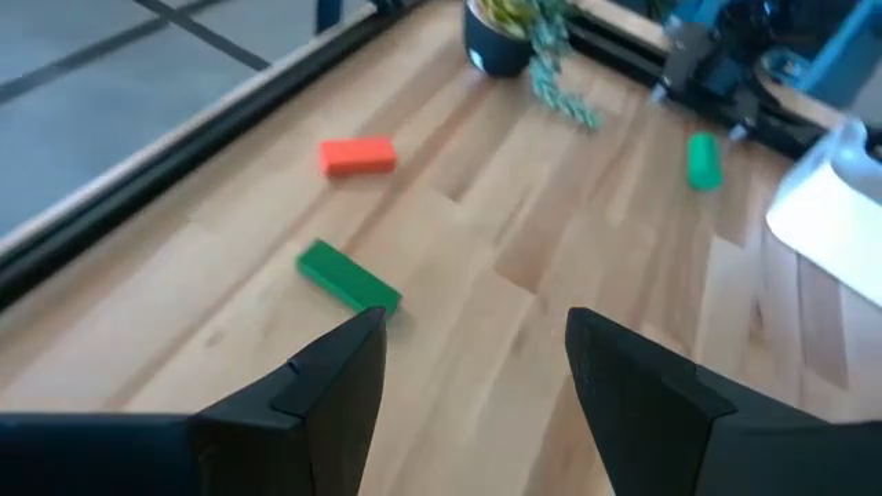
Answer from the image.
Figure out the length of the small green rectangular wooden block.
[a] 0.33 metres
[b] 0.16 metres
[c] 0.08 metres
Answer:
c
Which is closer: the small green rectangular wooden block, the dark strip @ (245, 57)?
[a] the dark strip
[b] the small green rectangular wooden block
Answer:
b
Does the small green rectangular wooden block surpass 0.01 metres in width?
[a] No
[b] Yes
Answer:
b
